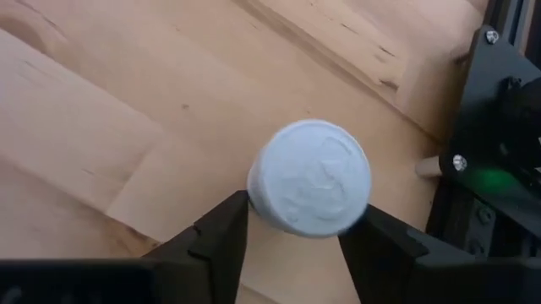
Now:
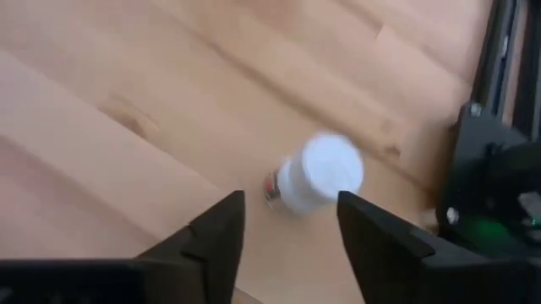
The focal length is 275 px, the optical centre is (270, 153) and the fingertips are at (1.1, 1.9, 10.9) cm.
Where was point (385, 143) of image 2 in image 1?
[379, 75]
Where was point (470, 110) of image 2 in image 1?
[486, 36]
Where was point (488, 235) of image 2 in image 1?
[494, 185]
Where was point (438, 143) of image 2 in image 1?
[443, 77]
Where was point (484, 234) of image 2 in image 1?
[491, 184]
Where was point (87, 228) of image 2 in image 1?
out of view
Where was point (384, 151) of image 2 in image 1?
[378, 84]
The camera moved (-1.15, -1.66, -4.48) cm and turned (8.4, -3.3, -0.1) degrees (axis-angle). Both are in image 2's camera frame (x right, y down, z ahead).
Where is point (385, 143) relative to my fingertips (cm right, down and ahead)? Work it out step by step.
In image 1: (379, 75)
Lens distortion: small
Without the rotation = (379, 75) rotated by (-8.4, 3.3, 0.1) degrees = (394, 116)
Parallax in y = 116 − 143 = -27 px
Pixels from centre = 116 − 153 = -37 px
Depth = (focal length × move down − pixels from centre × move ahead) ÷ parallax = (275 × (-1.66) − (-37) × (-4.48)) ÷ (-27) = (-456.5 − 165.76) ÷ (-27) = -622.26 ÷ (-27) = 23.0 cm
Right of the camera = (x − centre x) × depth ÷ focal length = (385 − 270) × 23.0 ÷ 275 = 9.6 cm
Down from the camera = (y − centre y) × depth ÷ focal length = (143 − 153) × 23.0 ÷ 275 = -0.8 cm
From the fingertips = (right, down, depth) − fingertips = (9.6, -0.8, 23.0) − (1.1, 1.9, 10.9) = (8.5, -2.7, 12.1) cm
Would closing now pinch that exact spot? no
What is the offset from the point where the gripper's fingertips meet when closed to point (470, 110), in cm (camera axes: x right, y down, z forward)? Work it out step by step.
In image 1: (486, 36)
Lens distortion: small
Without the rotation = (486, 36) rotated by (-8.4, 3.3, 0.1) degrees = (501, 77)
Parallax in y = 77 − 110 = -33 px
Pixels from centre = 77 − 153 = -76 px
Depth = (focal length × move down − pixels from centre × move ahead) ÷ parallax = (275 × (-1.66) − (-76) × (-4.48)) ÷ (-33) = (-456.5 − 340.48) ÷ (-33) = -796.98 ÷ (-33) = 24.2 cm
Right of the camera ≈ 17.9 cm
Down from the camera ≈ -3.9 cm
From the fingertips = (right, down, depth) − fingertips = (17.9, -3.9, 24.2) − (1.1, 1.9, 10.9) = (16.8, -5.8, 13.3) cm
Would closing now pinch that exact spot? no
